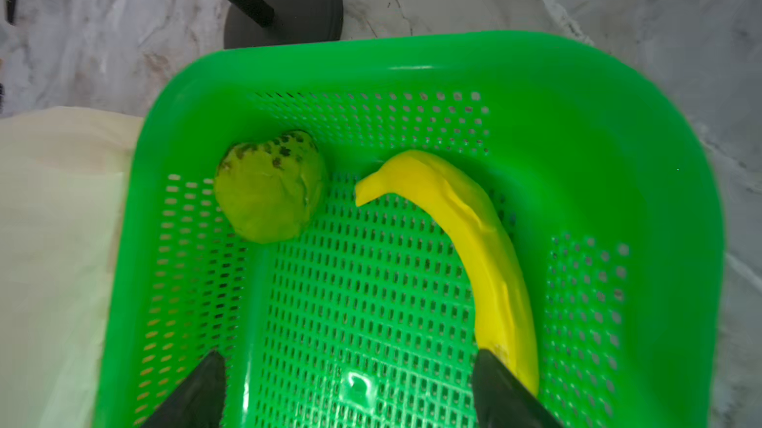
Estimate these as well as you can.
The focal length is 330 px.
estimated width of the green fruit = 6.8 centimetres.
the banana depth value = 19.7 centimetres.
measured distance the green fruit at column 269, row 186 to the banana at column 416, row 174 = 8.8 centimetres.
